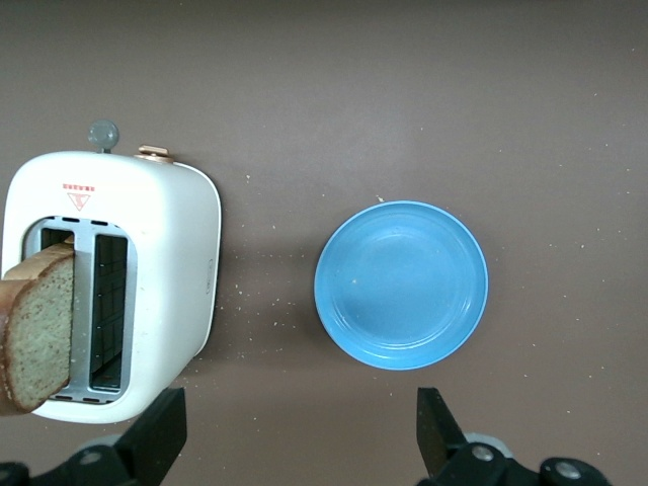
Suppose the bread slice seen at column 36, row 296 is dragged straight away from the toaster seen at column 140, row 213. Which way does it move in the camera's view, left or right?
left
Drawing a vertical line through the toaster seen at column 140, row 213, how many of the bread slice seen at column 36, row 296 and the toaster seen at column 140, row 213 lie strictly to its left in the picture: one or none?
one
